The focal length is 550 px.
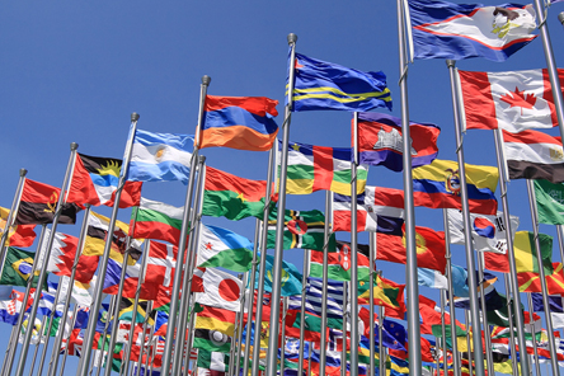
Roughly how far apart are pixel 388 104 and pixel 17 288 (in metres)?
24.7

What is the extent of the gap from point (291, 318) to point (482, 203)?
504 inches

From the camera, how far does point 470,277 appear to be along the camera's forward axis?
36.5ft

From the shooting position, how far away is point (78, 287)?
26.0 m

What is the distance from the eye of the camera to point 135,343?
34.9 m

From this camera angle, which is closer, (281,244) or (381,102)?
(281,244)

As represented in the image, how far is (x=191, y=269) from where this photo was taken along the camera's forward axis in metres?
15.4

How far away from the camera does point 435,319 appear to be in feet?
84.9

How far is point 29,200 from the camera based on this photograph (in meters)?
20.3

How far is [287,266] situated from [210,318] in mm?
5981

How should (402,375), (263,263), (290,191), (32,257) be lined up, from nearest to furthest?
(263,263)
(290,191)
(32,257)
(402,375)

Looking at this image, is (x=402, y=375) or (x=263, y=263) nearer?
(x=263, y=263)

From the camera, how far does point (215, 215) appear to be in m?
18.4

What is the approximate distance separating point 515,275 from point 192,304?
11985mm

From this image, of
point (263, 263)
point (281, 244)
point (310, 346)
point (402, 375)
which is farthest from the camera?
point (402, 375)

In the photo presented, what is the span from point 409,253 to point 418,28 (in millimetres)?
5349

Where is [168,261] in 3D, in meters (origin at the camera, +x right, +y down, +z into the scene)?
(-4.58, 2.95, 22.40)

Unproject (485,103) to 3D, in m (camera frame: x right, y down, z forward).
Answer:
(4.77, -1.98, 12.75)

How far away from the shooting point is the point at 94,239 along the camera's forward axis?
21.9 metres

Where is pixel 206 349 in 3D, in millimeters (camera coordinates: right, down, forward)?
(-4183, 8993, 30654)

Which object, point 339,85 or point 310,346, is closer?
point 339,85

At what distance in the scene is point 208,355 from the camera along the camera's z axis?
3370cm

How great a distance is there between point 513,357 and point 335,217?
799 cm
